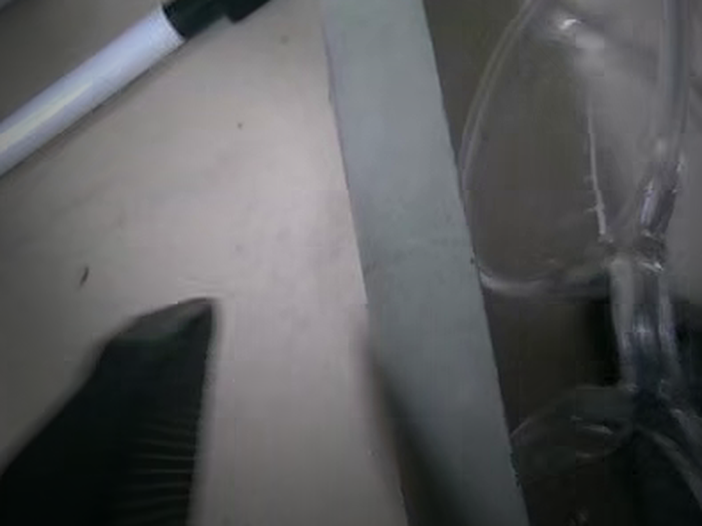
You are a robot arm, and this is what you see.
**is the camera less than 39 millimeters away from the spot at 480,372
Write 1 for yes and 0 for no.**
0

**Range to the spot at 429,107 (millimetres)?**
85

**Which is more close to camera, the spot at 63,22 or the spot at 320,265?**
spot at 320,265

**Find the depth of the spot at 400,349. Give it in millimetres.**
79

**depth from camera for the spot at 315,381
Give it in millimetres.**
126

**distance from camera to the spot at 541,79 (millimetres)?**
111

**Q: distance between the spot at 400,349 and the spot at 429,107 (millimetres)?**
29

